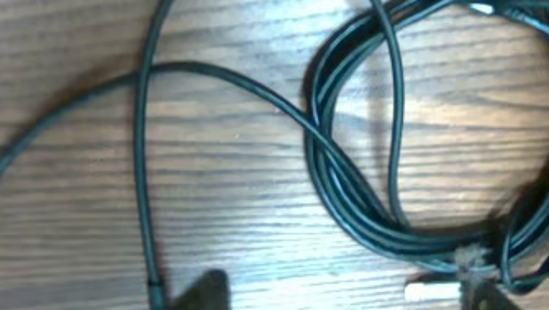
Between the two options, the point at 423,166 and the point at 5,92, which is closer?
the point at 5,92

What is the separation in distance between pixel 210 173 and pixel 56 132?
6.0 cm

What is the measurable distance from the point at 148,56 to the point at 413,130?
115mm

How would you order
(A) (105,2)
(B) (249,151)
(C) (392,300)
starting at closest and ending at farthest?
1. (A) (105,2)
2. (B) (249,151)
3. (C) (392,300)

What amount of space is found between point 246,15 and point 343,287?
13.1 centimetres

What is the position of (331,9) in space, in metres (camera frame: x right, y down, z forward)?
(0.024, -0.060, 0.214)

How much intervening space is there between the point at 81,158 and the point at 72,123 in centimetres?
1.4

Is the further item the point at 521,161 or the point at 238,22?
the point at 521,161

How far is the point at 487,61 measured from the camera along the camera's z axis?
0.226 metres

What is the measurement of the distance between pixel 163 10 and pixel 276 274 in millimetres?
123

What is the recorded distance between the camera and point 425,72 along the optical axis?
0.225 m

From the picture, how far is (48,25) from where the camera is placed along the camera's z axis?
0.680ft

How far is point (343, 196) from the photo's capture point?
22.9cm

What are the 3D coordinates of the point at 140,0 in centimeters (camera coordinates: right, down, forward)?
(-5.0, -5.9, 20.7)

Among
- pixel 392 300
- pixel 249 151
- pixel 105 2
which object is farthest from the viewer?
pixel 392 300

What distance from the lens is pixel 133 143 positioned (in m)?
0.220

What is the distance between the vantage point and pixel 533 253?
0.256m

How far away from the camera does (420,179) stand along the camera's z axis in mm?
239

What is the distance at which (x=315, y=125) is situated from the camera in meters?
0.219

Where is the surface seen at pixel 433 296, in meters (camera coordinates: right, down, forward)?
(0.078, 0.069, 0.257)

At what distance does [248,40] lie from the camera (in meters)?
0.214

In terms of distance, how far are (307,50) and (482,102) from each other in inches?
3.32

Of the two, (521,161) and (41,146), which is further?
(521,161)
